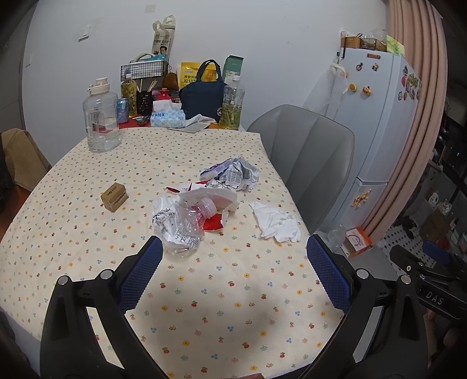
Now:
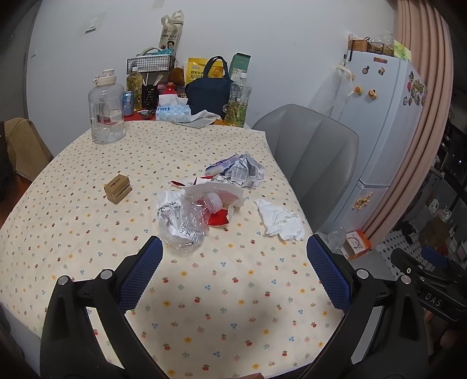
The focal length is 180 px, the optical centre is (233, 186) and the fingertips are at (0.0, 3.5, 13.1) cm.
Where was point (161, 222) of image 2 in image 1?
[156, 229]
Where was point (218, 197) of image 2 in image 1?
[212, 202]
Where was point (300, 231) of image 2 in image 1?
[296, 233]
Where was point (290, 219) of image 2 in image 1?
[286, 220]
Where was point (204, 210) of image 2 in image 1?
[198, 216]
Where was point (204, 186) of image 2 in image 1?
[198, 192]
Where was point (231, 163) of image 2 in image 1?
[225, 167]
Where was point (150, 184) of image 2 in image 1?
[146, 191]
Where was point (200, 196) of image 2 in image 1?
[194, 201]
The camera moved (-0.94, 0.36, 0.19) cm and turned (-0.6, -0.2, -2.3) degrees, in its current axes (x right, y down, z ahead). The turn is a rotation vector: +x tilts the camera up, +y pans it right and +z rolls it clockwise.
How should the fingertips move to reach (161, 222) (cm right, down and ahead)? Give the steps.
Match in image 1: (156, 229)
Lens distortion: small
Without the rotation = (156, 229) rotated by (0.6, 0.2, 2.3) degrees = (155, 224)
Shift in x = 155 - 161 = -6 px, too small to triangulate
Estimated depth ≈ 21.6 cm
Right of the camera ≈ -9.4 cm
Down from the camera ≈ 4.6 cm
From the fingertips = (right, down, depth) - fingertips = (-9.4, 4.6, 21.6) - (0.0, 3.5, 13.1) = (-9.4, 1.1, 8.5) cm
Between the fingers? no
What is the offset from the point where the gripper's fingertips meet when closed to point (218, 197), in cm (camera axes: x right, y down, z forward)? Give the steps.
Match in image 1: (212, 202)
Lens distortion: small
Without the rotation = (212, 202) rotated by (0.6, 0.2, 2.3) degrees = (212, 199)
Shift in x = 212 - 218 = -6 px, too small to triangulate
Estimated depth ≈ 26.5 cm
Right of the camera = (x - centre x) × depth / focal length = (218 - 233) × 26.5 / 180 = -2.2 cm
Down from the camera = (y - centre y) × depth / focal length = (197 - 186) × 26.5 / 180 = 1.6 cm
From the fingertips = (right, down, depth) - fingertips = (-2.2, 1.6, 26.5) - (0.0, 3.5, 13.1) = (-2.2, -1.9, 13.4) cm
Between the fingers? no
